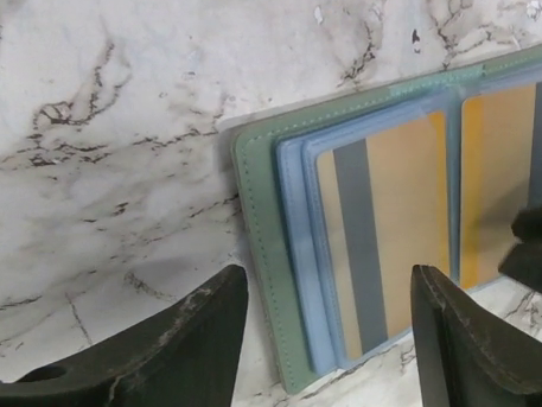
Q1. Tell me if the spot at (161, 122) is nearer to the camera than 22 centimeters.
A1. yes

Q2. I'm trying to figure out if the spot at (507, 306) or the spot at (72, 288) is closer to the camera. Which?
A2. the spot at (72, 288)

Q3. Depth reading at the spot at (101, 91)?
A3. 13.7 centimeters

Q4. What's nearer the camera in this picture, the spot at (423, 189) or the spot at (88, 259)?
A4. the spot at (88, 259)

